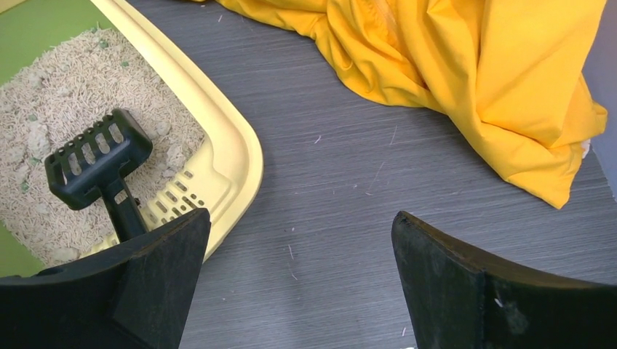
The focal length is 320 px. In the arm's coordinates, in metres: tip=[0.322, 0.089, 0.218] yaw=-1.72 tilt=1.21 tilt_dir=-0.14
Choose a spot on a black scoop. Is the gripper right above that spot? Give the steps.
Black scoop: pixel (98, 156)
Where the gripper would land: (306, 256)
Gap right in the picture ≈ -0.193 m
Gap up in the picture ≈ 0.084 m
Picture right, in the arm's axes = (cos(yaw), sin(yaw)) = (cos(-1.72), sin(-1.72)) = (-0.149, -0.989)
Picture up, in the arm's axes = (-sin(yaw), cos(yaw)) = (0.989, -0.149)
Move = gap right · picture right + gap up · picture up = -0.193 · (-0.149, -0.989) + 0.084 · (0.989, -0.149) = (0.112, 0.178) m
Target = tip + move = (0.322, 0.089) + (0.112, 0.178) = (0.434, 0.267) m
Length of the move = √(0.112² + 0.178²) = 0.210 m
Lined up (within 0.02 m)? 0.210 ≥ 0.02, so no
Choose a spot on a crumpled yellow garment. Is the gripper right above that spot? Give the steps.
Crumpled yellow garment: pixel (472, 72)
Where the gripper would land: (306, 256)
Gap right in the picture ≈ 0.160 m
Gap up in the picture ≈ 0.160 m
Picture right, in the arm's axes = (cos(yaw), sin(yaw)) = (cos(-1.72), sin(-1.72)) = (-0.149, -0.989)
Picture up, in the arm's axes = (-sin(yaw), cos(yaw)) = (0.989, -0.149)
Move = gap right · picture right + gap up · picture up = 0.160 · (-0.149, -0.989) + 0.160 · (0.989, -0.149) = (0.134, -0.182) m
Target = tip + move = (0.322, 0.089) + (0.134, -0.182) = (0.456, -0.093) m
Length of the move = √(0.134² + (-0.182)²) = 0.226 m
Lined up (within 0.02 m)? 0.226 ≥ 0.02, so no
